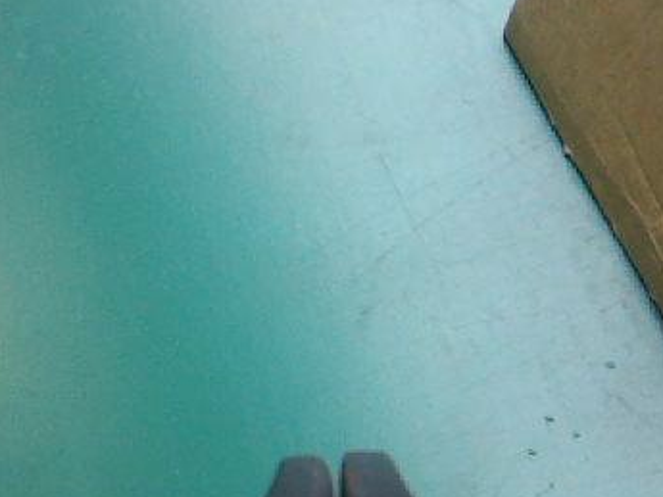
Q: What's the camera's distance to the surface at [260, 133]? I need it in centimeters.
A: 40.2
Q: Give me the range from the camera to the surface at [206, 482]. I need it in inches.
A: 13.9
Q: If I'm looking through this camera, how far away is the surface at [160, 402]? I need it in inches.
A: 14.4
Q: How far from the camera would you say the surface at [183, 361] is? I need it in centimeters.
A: 37.0
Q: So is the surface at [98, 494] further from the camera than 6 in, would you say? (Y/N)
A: Y
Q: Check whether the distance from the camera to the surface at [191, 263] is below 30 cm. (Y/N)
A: N
